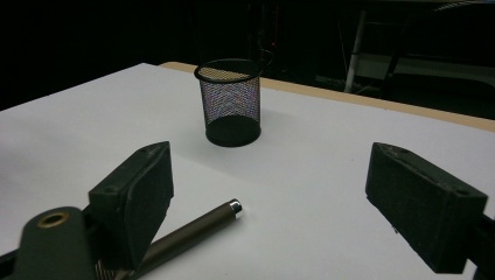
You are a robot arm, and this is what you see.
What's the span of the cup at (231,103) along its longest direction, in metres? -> ~0.126 m
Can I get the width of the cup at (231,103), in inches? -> ~2.9 in
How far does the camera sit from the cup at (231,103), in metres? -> ~0.316 m
